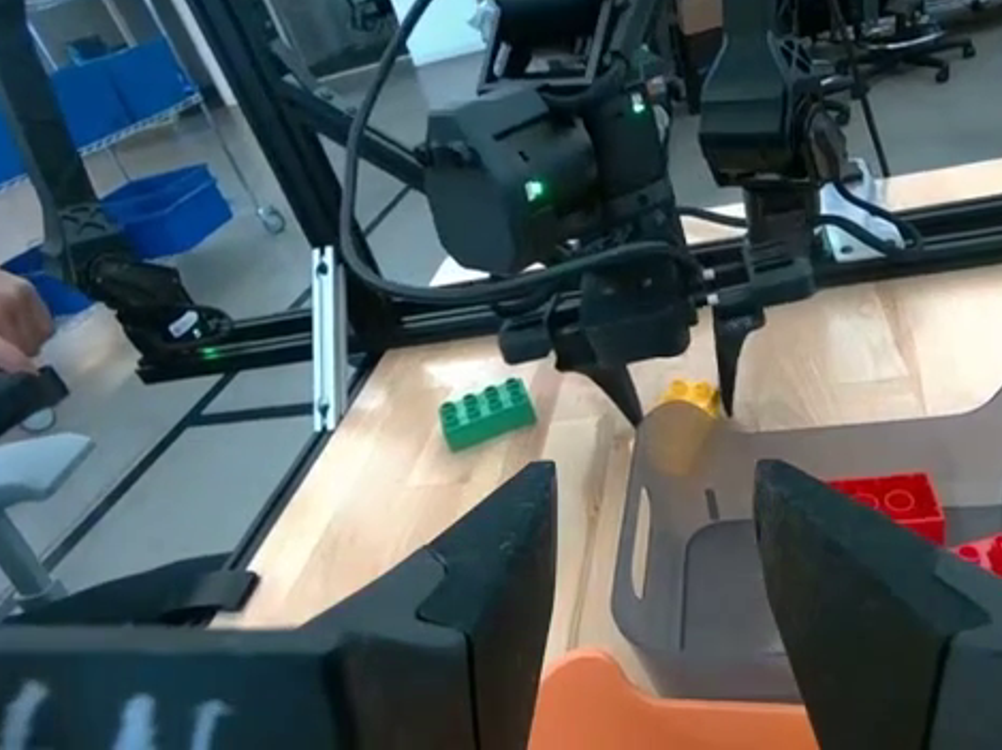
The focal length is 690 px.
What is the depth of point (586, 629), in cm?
33.5
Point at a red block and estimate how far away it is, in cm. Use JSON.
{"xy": [898, 494], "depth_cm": 31.5}
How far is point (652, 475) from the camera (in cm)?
32.1
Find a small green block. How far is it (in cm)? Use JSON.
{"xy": [490, 411], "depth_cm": 47.2}
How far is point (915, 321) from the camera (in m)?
0.461
